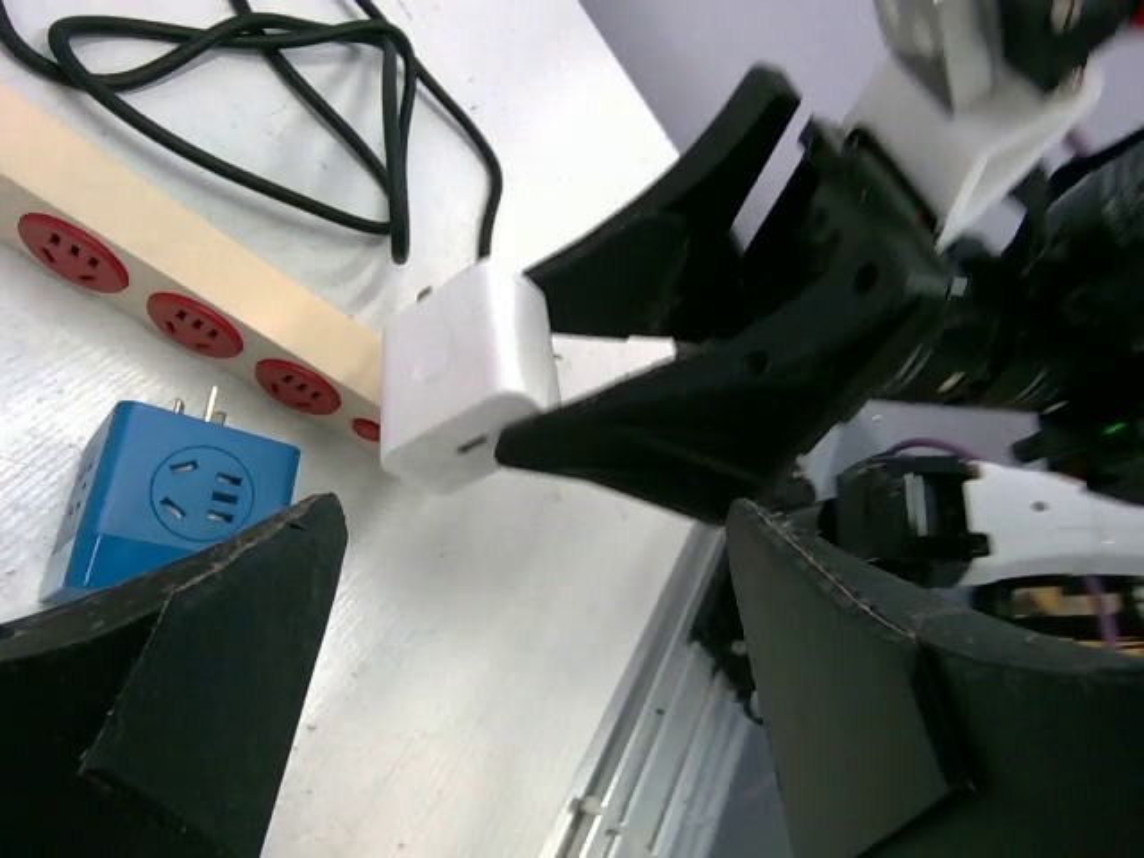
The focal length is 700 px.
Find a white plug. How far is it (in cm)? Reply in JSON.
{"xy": [467, 356], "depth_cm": 20.6}
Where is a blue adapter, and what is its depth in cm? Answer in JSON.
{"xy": [168, 481], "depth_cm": 21.7}
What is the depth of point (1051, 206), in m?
0.209
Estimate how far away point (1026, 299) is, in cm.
21.8
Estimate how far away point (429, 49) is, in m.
0.428
